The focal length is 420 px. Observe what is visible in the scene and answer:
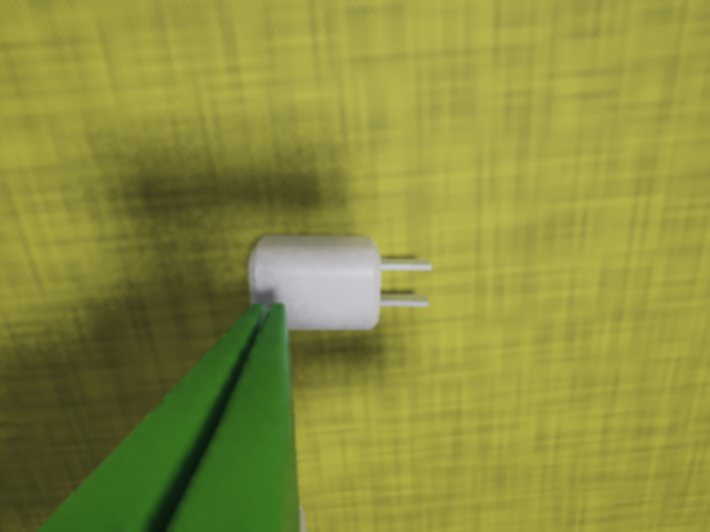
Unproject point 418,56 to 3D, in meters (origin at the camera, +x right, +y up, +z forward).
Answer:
(0.019, 0.065, 0.130)

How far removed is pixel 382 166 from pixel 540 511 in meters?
0.172

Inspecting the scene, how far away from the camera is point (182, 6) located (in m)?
0.123

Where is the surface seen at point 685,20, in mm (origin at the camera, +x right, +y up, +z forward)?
(102, 76, 130)

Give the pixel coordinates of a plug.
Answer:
[326,280]

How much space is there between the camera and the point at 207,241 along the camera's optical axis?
0.146m

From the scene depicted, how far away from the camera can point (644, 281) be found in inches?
6.24

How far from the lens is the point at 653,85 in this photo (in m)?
0.136

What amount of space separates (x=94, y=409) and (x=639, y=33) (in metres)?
0.232

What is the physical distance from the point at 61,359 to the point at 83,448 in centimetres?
4.1

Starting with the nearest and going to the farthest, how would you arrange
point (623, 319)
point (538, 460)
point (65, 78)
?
point (65, 78), point (623, 319), point (538, 460)

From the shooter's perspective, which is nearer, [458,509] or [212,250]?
[212,250]

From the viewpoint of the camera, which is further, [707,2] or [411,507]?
[411,507]

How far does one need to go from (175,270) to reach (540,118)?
13.4 cm

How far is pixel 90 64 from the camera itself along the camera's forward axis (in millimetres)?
127

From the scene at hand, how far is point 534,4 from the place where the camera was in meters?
0.127

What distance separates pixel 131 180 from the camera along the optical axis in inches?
5.46

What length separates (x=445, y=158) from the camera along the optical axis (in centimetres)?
14.1
